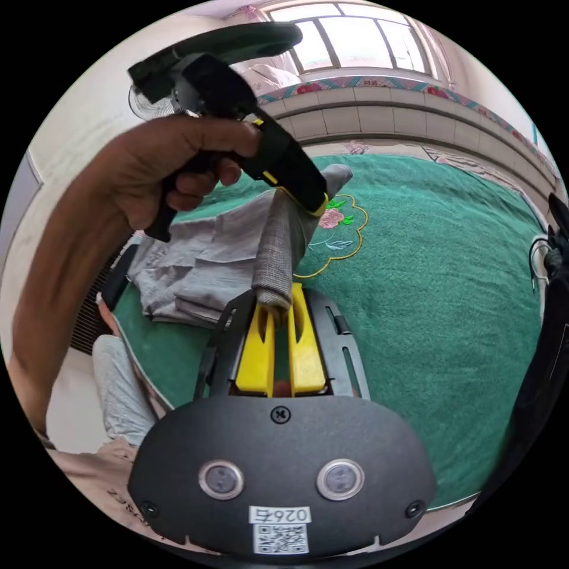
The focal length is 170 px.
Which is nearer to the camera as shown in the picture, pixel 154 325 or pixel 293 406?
pixel 293 406

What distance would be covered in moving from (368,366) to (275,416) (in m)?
0.187

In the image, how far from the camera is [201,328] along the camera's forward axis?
0.313 m

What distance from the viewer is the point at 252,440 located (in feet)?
0.127

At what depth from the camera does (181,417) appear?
4.2 centimetres

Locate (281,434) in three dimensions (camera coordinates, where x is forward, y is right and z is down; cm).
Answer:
(4.1, -0.1, 4.3)

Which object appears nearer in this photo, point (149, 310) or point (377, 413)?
point (377, 413)

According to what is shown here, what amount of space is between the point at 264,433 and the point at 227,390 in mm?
24

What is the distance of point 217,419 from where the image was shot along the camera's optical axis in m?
0.043

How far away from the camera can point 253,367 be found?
6.8cm

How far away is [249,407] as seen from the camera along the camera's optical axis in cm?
4.7

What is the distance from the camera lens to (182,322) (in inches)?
13.16

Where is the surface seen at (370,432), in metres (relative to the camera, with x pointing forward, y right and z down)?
(0.038, 0.027, 0.045)

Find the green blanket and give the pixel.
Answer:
[427,307]

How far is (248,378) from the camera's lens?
0.209 ft

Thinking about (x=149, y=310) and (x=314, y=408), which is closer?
(x=314, y=408)

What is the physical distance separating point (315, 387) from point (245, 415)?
1.16 inches

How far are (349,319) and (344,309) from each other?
18 mm
